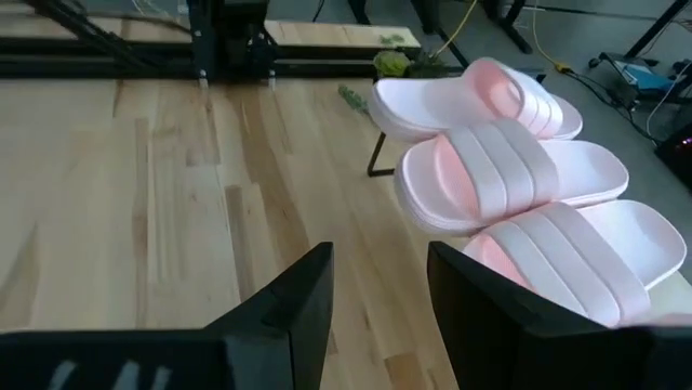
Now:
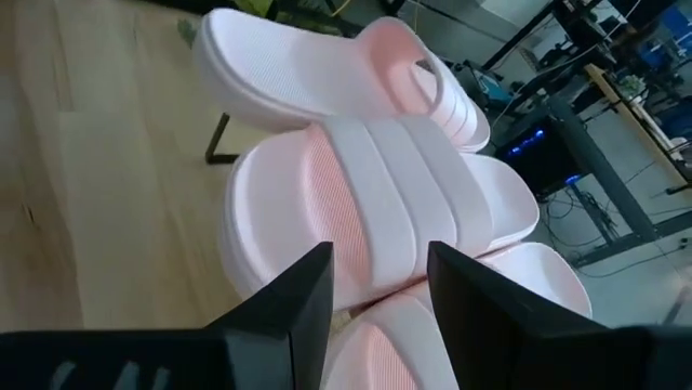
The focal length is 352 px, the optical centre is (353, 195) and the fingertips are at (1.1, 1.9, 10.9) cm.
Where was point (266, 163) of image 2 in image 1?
[417, 158]
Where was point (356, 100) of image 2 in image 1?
[466, 116]
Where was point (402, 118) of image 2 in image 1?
[495, 122]
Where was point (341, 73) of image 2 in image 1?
[455, 100]
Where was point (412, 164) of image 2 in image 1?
[502, 148]
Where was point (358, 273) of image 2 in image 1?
[474, 211]
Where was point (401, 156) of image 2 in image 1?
[494, 144]
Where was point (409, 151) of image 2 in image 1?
[499, 141]
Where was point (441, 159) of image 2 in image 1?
[522, 144]
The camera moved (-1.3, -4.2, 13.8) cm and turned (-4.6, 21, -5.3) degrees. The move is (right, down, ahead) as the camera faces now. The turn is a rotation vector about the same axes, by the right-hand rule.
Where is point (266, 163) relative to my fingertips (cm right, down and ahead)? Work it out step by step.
Same point in image 1: (417, 158)
Lens distortion: small
With the camera's turn undone = (417, 158) rotated by (4.6, -21, 5.3) degrees = (291, 129)
Disparity in y = 129 - 163 = -34 px
Pixels from centre = 129 - 195 = -66 px
Depth = (focal length · move down - pixels from centre · move ahead) / disparity = (352 · (-4.2) - (-66) · 13.8) / (-34) = (-1478.4 - (-910.8)) / (-34) = -567.6 / (-34) = 16.7 cm
Right of the camera = (x - centre x) · depth / focal length = (266 - 353) · 16.7 / 352 = -4.1 cm
Down from the camera = (y - centre y) · depth / focal length = (163 - 195) · 16.7 / 352 = -1.5 cm
From the fingertips = (right, down, depth) - fingertips = (-4.1, -1.5, 16.7) - (1.1, 1.9, 10.9) = (-5.2, -3.4, 5.8) cm
Between the fingers? no
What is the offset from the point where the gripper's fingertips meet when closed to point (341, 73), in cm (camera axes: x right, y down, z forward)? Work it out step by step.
Same point in image 1: (455, 100)
Lens distortion: small
With the camera's turn undone = (455, 100) rotated by (4.6, -21, 5.3) degrees = (334, 77)
Disparity in x = 334 - 341 = -7 px, too small to triangulate
Estimated depth ≈ 24.8 cm
Right of the camera = (x - centre x) · depth / focal length = (341 - 353) · 24.8 / 352 = -0.8 cm
Down from the camera = (y - centre y) · depth / focal length = (73 - 195) · 24.8 / 352 = -8.6 cm
From the fingertips = (right, down, depth) - fingertips = (-0.8, -8.6, 24.8) - (1.1, 1.9, 10.9) = (-1.9, -10.5, 13.9) cm
Between the fingers? no
